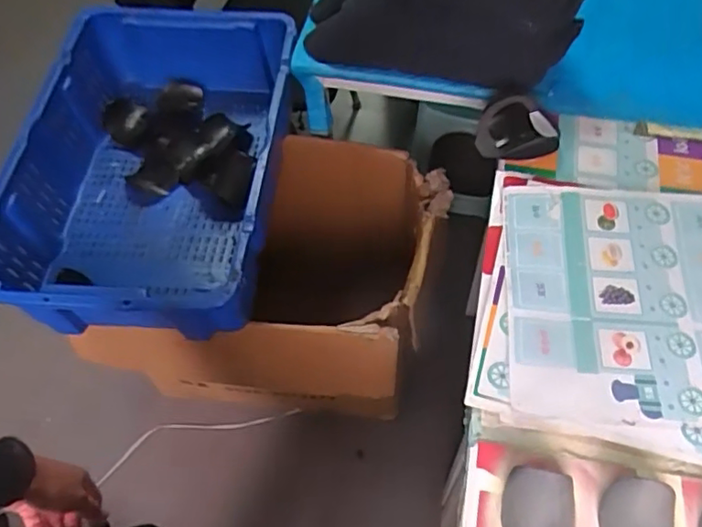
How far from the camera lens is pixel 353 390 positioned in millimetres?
1106

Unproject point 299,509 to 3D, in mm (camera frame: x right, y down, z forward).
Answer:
(-129, 628, 1495)

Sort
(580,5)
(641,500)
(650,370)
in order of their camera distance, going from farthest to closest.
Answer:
1. (580,5)
2. (650,370)
3. (641,500)

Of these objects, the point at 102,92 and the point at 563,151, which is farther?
the point at 102,92

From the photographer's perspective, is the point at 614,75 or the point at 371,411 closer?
the point at 614,75

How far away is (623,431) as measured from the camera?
2.467 feet

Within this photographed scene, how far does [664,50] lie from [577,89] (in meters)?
0.19

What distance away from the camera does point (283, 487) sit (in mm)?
1529

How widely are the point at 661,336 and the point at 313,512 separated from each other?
3.291 ft

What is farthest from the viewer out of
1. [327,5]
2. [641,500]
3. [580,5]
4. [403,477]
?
[403,477]

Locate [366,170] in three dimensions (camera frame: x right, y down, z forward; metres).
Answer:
(0.037, -0.200, 1.326)

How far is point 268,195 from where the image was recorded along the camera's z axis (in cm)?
139.3

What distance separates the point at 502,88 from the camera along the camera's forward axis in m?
1.15

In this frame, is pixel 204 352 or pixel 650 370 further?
pixel 204 352

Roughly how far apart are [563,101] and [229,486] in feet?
4.02

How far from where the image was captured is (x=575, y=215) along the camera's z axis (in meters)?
0.95

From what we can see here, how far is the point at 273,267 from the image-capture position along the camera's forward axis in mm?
1479

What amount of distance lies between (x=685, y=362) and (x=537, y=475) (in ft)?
1.01

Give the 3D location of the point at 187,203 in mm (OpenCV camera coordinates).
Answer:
(-321, -114, 1213)

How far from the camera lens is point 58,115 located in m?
1.32

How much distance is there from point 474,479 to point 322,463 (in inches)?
33.79

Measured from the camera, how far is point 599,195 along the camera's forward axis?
0.98 metres

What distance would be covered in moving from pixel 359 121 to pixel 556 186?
58.15 inches
